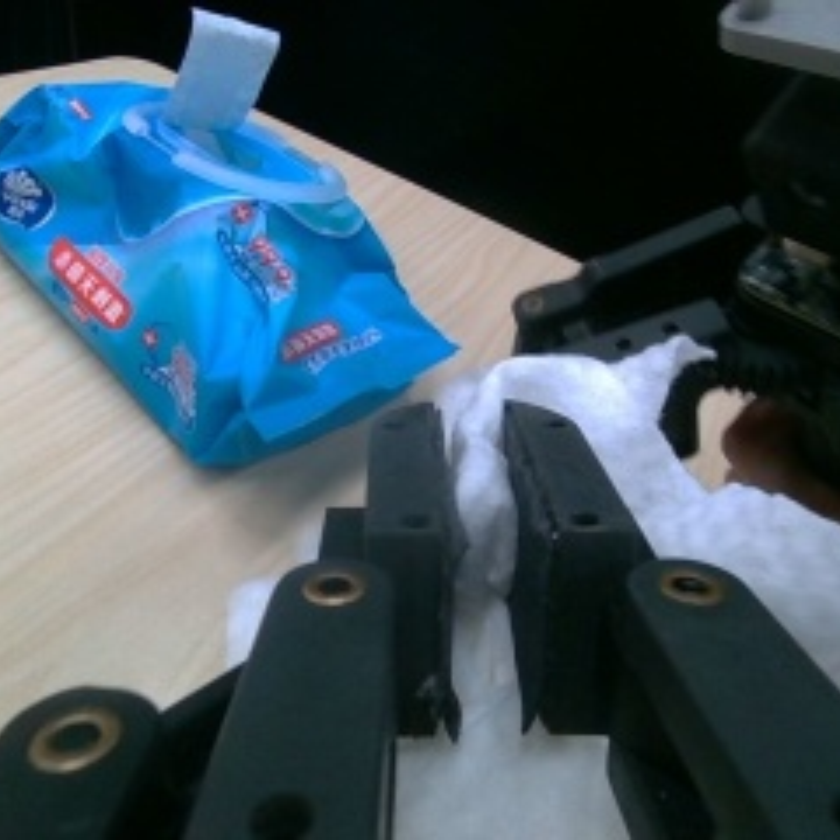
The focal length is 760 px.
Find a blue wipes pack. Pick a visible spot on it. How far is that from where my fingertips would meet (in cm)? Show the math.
Where the fingertips would meet: pixel (461, 471), depth ≈ 11.4 cm
Blue wipes pack: pixel (190, 236), depth ≈ 26.8 cm
Ahead = object depth - fingertip depth = 26.8 - 11.4 = 15.4 cm
Right of the fingertips ≈ -8.2 cm
Down from the fingertips ≈ -7.3 cm
Distance = sqrt(ahead^2 + right^2 + down^2) = sqrt(15.4^2 + (-8.2)^2 + (-7.3)^2) = 18.9 cm
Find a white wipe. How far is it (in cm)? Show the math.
Pixel: (232, 47)
Edge pixels: (182, 66), (259, 88)
Size in the image = sqrt((259 - 182)^2 + (88 - 66)^2) = 80 px
Actual size ≈ 3.2 cm
Distance = focal length * actual size / size in the image = 760 * 3.2 / 80 = 30.4 cm
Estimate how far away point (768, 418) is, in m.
0.194
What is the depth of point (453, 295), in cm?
42.3
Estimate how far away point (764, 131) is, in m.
0.131
